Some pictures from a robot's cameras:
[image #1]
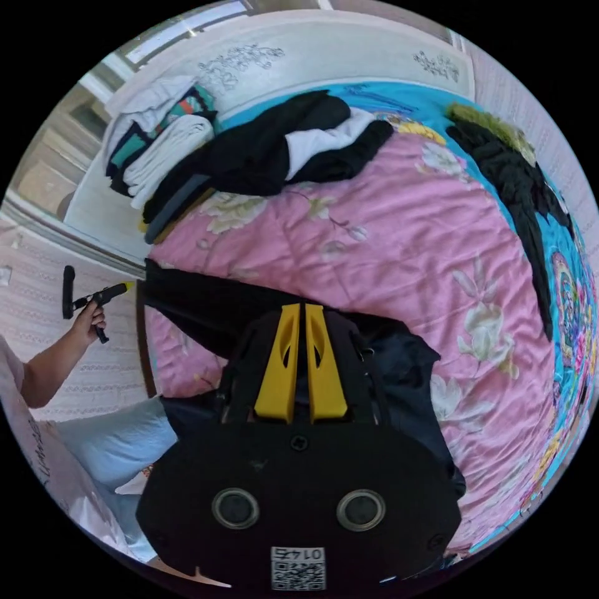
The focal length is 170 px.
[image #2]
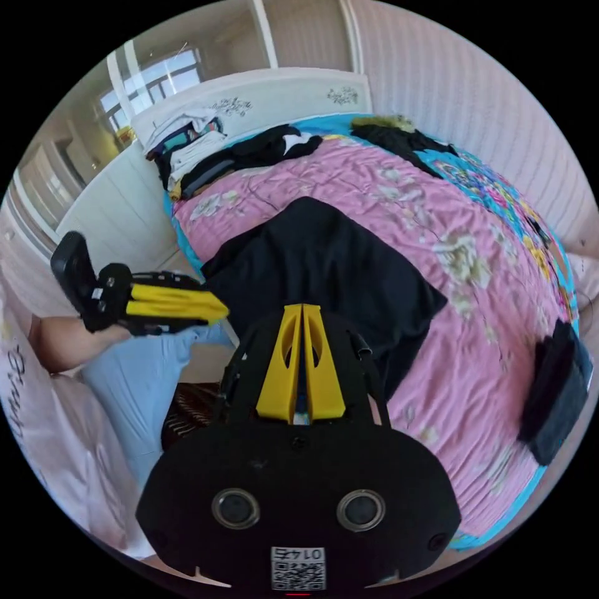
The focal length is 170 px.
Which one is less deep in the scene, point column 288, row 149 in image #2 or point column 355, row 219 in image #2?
point column 355, row 219 in image #2
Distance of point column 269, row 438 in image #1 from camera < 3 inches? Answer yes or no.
yes
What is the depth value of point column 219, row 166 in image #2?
roughly 19.8 inches
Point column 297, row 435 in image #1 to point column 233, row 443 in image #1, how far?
roughly 0.8 inches
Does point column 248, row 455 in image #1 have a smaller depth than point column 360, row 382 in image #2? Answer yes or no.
yes
